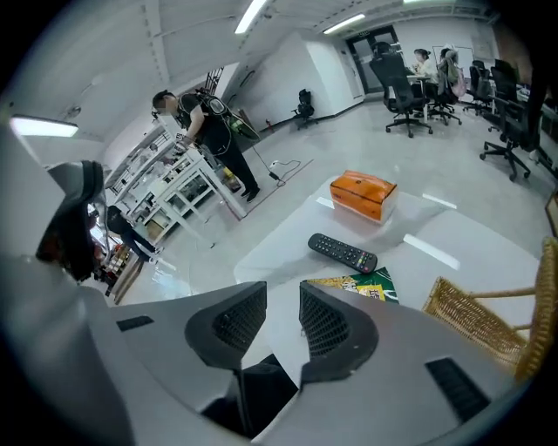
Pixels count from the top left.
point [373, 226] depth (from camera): 27.7 centimeters.
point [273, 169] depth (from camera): 204.8 centimeters.
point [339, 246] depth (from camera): 26.8 centimeters.
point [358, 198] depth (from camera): 27.5 centimeters.
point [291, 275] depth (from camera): 29.2 centimeters.
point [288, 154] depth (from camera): 225.5 centimeters.
